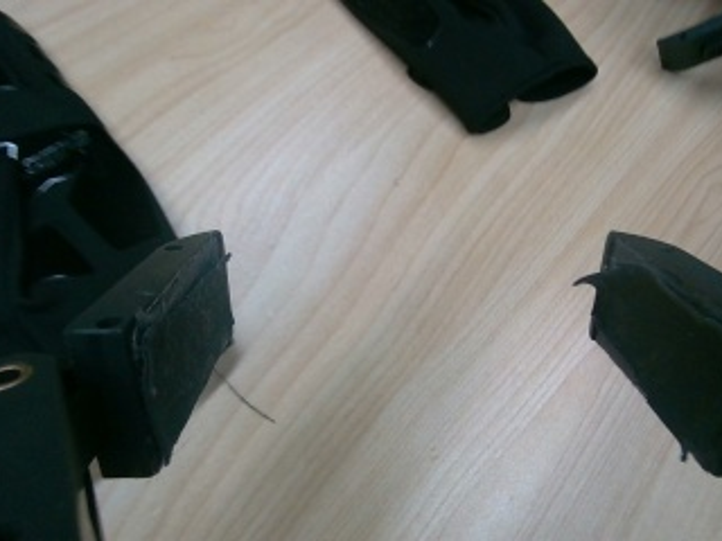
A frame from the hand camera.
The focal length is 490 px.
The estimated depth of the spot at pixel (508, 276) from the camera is 20.4 centimetres.
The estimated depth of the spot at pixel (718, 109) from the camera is 25.9 centimetres.
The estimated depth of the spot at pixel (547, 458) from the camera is 17.6 centimetres.
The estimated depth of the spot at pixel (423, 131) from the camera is 23.0 centimetres.
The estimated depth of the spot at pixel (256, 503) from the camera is 16.2 centimetres.
